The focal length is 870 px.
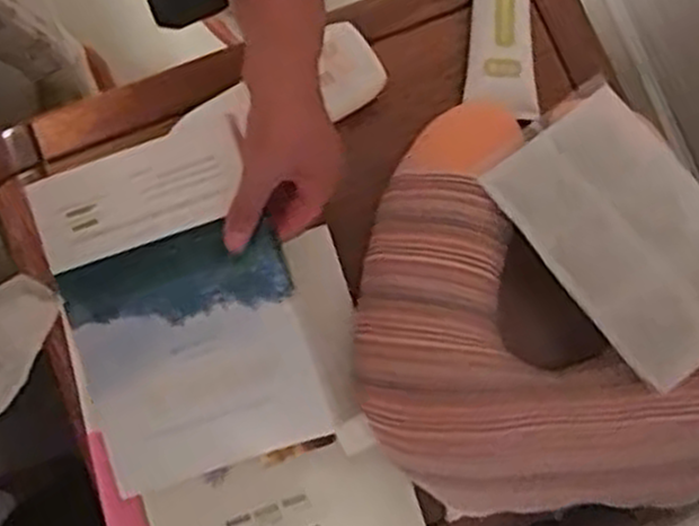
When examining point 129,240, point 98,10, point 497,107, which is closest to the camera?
point 129,240

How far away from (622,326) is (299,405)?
0.708 feet

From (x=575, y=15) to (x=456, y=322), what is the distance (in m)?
0.28

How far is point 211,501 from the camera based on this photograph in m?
0.60

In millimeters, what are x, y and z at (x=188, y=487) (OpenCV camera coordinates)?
(-104, 146, 597)

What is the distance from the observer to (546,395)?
0.58m

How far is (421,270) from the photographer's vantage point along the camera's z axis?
594 millimetres

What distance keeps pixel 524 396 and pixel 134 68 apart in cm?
78.1

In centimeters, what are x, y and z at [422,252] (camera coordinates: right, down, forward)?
(5.0, -0.8, 59.5)

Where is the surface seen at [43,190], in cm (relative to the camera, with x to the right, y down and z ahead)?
(-19.5, -4.7, 56.7)

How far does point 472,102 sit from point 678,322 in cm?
21.4

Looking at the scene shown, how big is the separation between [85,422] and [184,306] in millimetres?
115

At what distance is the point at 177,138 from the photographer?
1.778ft

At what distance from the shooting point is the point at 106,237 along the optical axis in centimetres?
56.0

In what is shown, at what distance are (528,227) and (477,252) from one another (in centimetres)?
3.8

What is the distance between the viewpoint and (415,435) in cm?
58.0

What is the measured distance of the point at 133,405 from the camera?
570 mm

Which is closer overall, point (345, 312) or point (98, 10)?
point (345, 312)

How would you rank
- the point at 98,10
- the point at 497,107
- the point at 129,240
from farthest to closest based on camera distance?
the point at 98,10
the point at 497,107
the point at 129,240

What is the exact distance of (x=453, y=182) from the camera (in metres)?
0.59

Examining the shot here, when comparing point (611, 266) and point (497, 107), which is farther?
point (497, 107)

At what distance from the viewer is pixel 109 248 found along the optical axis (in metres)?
0.56

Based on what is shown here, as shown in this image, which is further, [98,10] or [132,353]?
[98,10]
